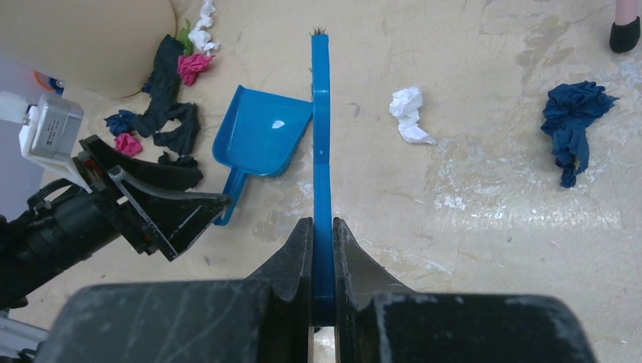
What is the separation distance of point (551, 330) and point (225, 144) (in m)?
0.45

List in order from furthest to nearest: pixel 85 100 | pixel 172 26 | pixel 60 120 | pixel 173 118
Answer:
pixel 85 100 → pixel 172 26 → pixel 173 118 → pixel 60 120

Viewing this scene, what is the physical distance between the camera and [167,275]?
17.71 inches

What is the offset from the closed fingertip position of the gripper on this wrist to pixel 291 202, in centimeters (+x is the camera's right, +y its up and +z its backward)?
(-4.1, 0.7, -24.7)

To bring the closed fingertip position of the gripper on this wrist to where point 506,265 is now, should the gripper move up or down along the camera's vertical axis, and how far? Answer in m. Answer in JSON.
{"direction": "down", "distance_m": 0.045}

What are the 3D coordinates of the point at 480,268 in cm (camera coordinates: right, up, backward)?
(14.2, -7.6, -30.3)

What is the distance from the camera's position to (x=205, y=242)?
0.43m

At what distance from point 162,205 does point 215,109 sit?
22.0 cm

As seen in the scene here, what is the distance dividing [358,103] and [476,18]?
15.4 cm

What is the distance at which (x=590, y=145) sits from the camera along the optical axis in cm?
28.7

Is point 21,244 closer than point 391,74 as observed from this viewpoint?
Yes

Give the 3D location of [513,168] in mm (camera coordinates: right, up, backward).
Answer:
(176, 17, -308)

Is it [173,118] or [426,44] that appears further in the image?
[173,118]

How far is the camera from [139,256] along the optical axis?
479mm

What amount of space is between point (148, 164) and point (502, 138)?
369 mm

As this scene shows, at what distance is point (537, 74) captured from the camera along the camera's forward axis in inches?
12.41

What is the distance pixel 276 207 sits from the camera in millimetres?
402

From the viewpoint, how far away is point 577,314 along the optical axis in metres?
0.27

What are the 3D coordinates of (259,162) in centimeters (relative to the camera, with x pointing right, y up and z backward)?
(-8.7, 3.0, -42.3)

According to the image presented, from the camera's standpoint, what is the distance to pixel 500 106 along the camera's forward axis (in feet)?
1.06

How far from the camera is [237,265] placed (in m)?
0.41

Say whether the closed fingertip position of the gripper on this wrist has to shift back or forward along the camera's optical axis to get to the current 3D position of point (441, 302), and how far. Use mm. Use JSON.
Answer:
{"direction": "back", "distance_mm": 114}

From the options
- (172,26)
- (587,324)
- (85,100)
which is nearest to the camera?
(587,324)

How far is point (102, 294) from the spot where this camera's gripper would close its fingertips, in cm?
11.7

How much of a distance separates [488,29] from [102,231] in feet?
1.40

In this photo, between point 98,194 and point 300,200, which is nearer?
point 98,194

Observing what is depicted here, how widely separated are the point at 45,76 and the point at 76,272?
407mm
